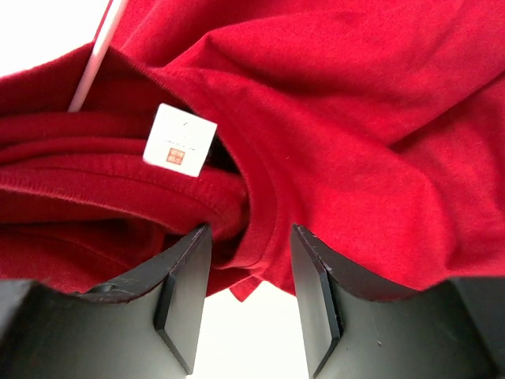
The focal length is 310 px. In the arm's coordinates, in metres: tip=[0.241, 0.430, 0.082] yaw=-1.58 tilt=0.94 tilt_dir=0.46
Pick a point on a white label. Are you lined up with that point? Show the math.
White label: at (181, 136)
Where the gripper would land, going straight down: (258, 229)
Error right in the picture ≈ -0.016 m
Error up in the picture ≈ 0.044 m
Picture right, in the arm's axes = (cos(yaw), sin(yaw)) = (cos(-1.58), sin(-1.58)) = (-0.009, -1.000)
Picture up, in the arm's axes = (-sin(yaw), cos(yaw)) = (1.000, -0.009)
Move = error right * picture right + error up * picture up = -0.016 * (-0.009, -1.000) + 0.044 * (1.000, -0.009) = (0.044, 0.016) m
Goal = tip + move = (0.241, 0.430) + (0.044, 0.016) = (0.285, 0.446) m
Length of the move = sqrt(0.044^2 + 0.016^2) = 0.047 m
Lined up (within 0.02 m)? 0.047 >= 0.02, so no
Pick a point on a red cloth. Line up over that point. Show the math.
Red cloth: at (357, 110)
Where the gripper would land, going straight down: (258, 229)
Error right in the picture ≈ 0.037 m
Error up in the picture ≈ 0.061 m
Picture right, in the arm's axes = (cos(yaw), sin(yaw)) = (cos(-1.58), sin(-1.58)) = (-0.009, -1.000)
Picture up, in the arm's axes = (-sin(yaw), cos(yaw)) = (1.000, -0.009)
Move = error right * picture right + error up * picture up = 0.037 * (-0.009, -1.000) + 0.061 * (1.000, -0.009) = (0.061, -0.038) m
Goal = tip + move = (0.241, 0.430) + (0.061, -0.038) = (0.302, 0.392) m
Length of the move = sqrt(0.061^2 + (-0.038)^2) = 0.072 m
Lined up before moving (within 0.02 m)? 0.072 >= 0.02, so no
